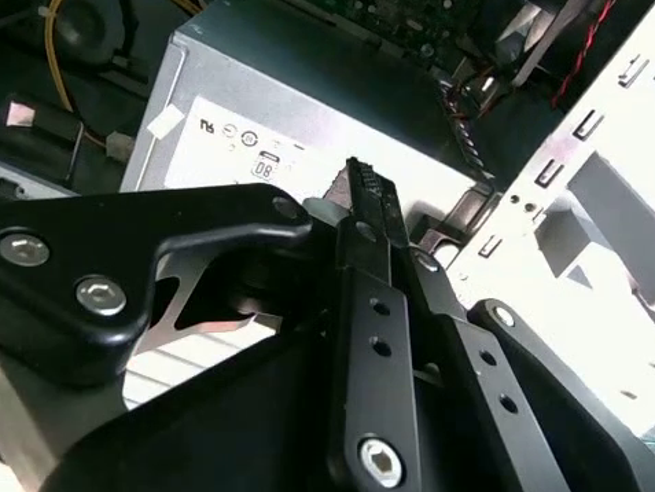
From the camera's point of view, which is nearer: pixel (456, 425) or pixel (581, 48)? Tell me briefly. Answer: It looks like pixel (456, 425) is nearer.
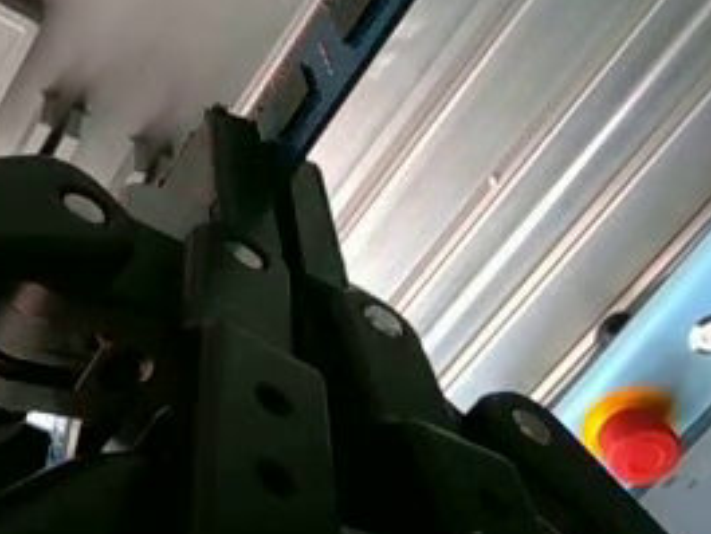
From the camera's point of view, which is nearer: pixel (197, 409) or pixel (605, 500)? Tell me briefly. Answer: It looks like pixel (197, 409) is nearer.
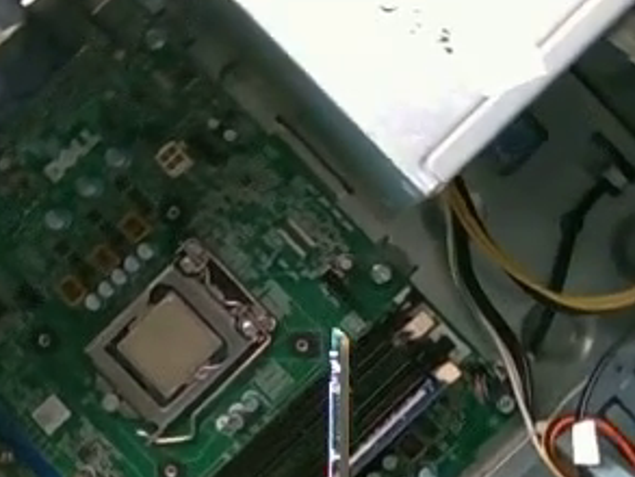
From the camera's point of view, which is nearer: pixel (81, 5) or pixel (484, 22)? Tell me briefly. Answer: It looks like pixel (484, 22) is nearer.
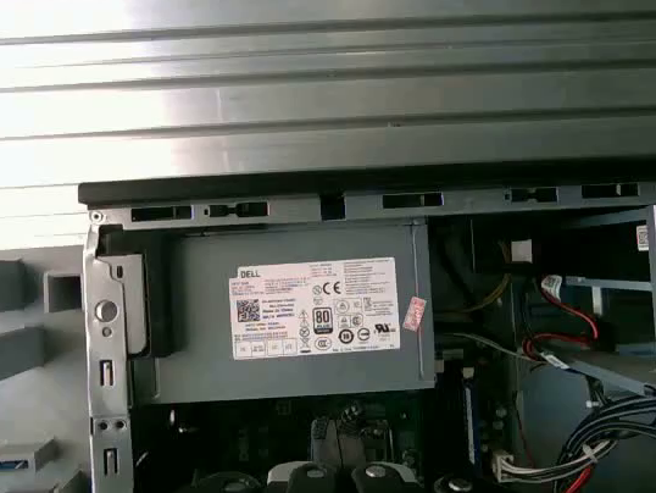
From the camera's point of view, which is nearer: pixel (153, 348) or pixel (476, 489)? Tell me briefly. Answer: It looks like pixel (476, 489) is nearer.
